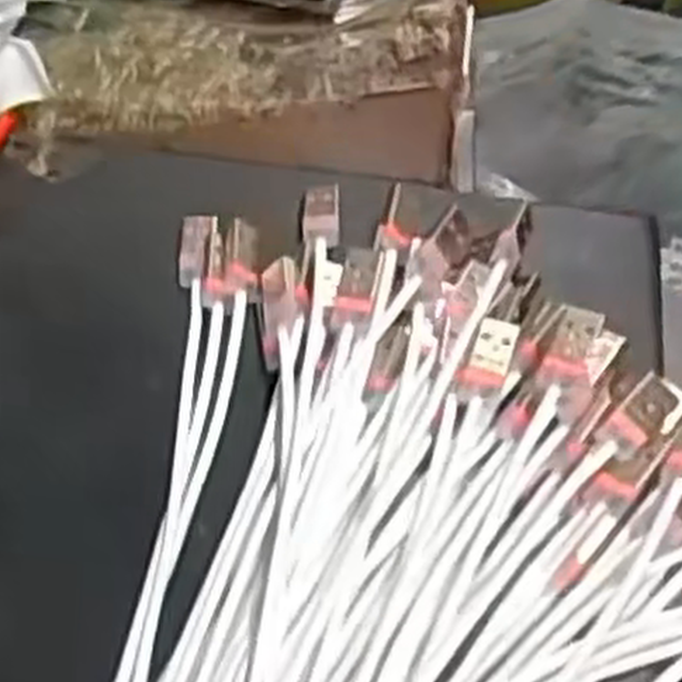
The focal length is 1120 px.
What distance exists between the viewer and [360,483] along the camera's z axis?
1.055ft

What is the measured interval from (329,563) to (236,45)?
0.690 ft

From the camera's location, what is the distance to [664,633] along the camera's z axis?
317mm

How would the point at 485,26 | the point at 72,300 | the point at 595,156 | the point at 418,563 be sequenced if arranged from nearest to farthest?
1. the point at 418,563
2. the point at 72,300
3. the point at 485,26
4. the point at 595,156

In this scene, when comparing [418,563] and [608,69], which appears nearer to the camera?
[418,563]

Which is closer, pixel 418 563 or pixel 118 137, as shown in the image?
pixel 418 563

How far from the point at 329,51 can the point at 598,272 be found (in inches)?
5.04

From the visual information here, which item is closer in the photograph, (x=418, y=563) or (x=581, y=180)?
(x=418, y=563)

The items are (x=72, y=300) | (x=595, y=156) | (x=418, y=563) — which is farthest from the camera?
(x=595, y=156)

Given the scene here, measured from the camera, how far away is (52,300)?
0.361 meters

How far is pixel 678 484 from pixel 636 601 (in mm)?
34

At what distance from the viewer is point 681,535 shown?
0.327 m

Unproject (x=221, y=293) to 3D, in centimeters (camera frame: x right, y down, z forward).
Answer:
(-3.8, -1.5, 35.9)

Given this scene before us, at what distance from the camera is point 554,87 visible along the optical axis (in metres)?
0.823

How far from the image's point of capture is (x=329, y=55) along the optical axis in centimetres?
42.1

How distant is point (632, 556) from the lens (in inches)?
12.62

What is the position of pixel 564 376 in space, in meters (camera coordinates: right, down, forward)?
(0.062, 0.010, 0.327)

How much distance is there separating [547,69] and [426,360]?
51.2 centimetres

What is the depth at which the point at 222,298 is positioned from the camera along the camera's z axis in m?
0.358

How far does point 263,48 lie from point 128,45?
52 millimetres

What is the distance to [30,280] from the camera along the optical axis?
36.3 cm

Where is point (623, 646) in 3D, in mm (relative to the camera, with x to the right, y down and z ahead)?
(74, 81, 313)

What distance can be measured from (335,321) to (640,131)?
56.9 cm
